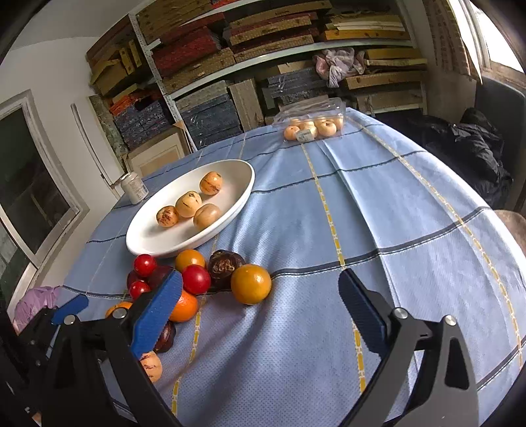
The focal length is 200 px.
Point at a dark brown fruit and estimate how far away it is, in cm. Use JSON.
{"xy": [223, 263], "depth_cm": 20.9}
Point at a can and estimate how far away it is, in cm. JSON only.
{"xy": [132, 184], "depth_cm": 49.0}
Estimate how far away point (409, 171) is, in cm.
23.8
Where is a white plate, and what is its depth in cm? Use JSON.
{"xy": [147, 236], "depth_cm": 32.7}
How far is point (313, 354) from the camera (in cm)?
12.6
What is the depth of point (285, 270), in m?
0.199
